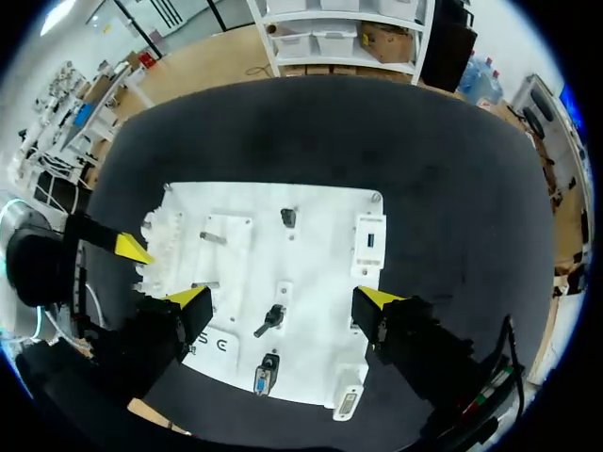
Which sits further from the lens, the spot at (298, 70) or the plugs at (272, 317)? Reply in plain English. Ranking the plugs at (272, 317) and the spot at (298, 70) by depth, the farther comes out as the spot at (298, 70).
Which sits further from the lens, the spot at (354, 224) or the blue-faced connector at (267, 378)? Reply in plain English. Ranking the blue-faced connector at (267, 378) and the spot at (354, 224) by depth, the farther comes out as the spot at (354, 224).
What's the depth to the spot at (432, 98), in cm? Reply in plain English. The spot at (432, 98) appears at a camera distance of 22.4cm.
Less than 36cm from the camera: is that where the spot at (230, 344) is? Yes
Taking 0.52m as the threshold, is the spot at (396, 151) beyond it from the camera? No
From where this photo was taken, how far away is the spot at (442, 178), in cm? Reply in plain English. From the viewpoint of this photo, the spot at (442, 178) is 19.4cm away.
